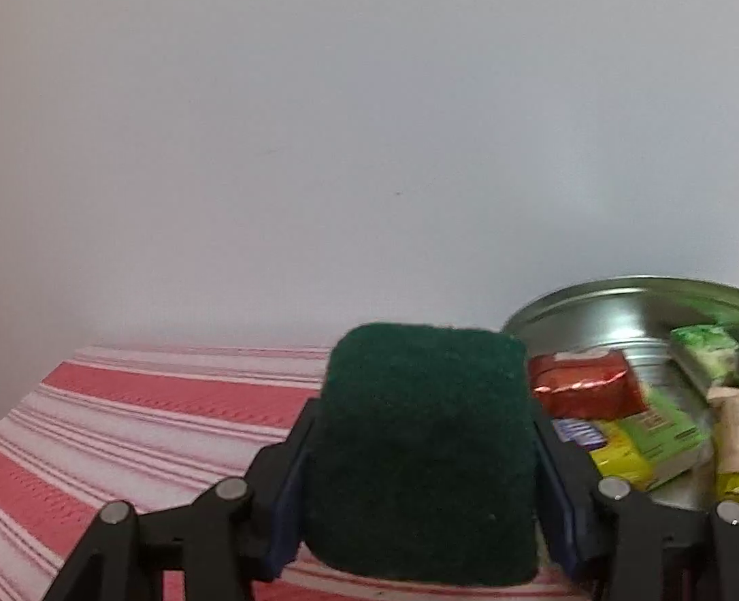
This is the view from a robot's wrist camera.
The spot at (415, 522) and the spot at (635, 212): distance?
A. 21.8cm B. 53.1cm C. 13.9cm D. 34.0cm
D

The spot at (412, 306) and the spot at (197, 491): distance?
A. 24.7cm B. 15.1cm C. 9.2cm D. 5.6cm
A

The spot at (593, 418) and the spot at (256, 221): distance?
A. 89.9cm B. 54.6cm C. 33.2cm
C

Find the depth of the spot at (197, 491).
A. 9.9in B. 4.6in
A

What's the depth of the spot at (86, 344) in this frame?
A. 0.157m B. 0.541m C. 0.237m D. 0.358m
B

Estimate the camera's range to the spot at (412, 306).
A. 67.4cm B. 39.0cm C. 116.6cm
B

